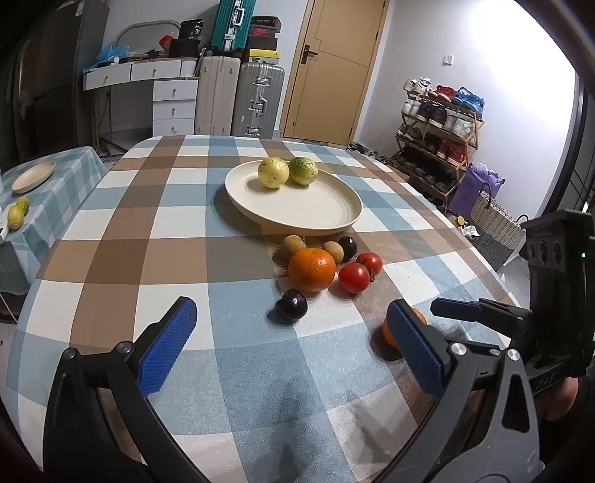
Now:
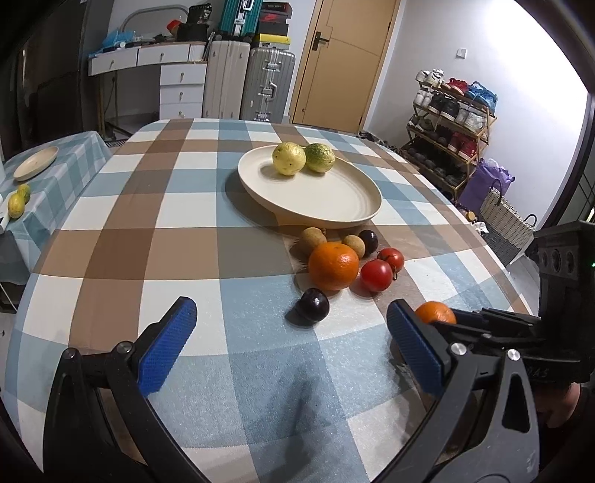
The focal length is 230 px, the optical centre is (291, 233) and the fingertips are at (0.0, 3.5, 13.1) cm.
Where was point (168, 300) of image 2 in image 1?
[161, 302]
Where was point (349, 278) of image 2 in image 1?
[325, 280]
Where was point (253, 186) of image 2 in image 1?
[239, 199]
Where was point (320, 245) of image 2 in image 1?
[299, 251]
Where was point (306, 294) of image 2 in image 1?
[285, 295]
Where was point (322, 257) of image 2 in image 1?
[300, 261]
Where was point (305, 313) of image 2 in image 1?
[285, 312]
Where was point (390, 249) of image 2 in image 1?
[368, 253]
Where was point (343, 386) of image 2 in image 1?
[322, 380]
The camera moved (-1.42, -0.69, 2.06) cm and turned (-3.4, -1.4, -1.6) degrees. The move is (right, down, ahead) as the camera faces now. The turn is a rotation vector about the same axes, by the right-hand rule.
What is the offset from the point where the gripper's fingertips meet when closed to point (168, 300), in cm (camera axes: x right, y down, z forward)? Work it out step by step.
In image 1: (161, 302)
Lens distortion: too large to triangulate
Depth by eye ≈ 17.1 cm
Right of the camera ≈ -10.6 cm
Down from the camera ≈ 5.8 cm
From the fingertips = (right, down, depth) − fingertips = (-10.6, 5.8, 17.1) − (0.0, 3.5, 13.1) = (-10.6, 2.3, 4.0) cm
Is that point where the fingertips would close? no
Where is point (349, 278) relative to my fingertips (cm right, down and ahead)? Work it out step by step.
In image 1: (325, 280)
Lens distortion: small
With the camera's turn undone = (325, 280) rotated by (3.4, 1.4, 1.6) degrees = (329, 267)
Shift in x = 329 − 349 = -20 px
Pixels from centre = 329 − 291 = 38 px
Depth = (focal length × move right − pixels from centre × move ahead) ÷ shift = (230 × (-1.42) − 38 × 2.06) ÷ (-20) = (-326.6 − 78.28) ÷ (-20) = -404.88 ÷ (-20) = 20.2 cm
Right of the camera ≈ 5.3 cm
Down from the camera ≈ 4.2 cm
From the fingertips = (right, down, depth) − fingertips = (5.3, 4.2, 20.2) − (0.0, 3.5, 13.1) = (5.3, 0.7, 7.1) cm
Is that point where the fingertips would close? no
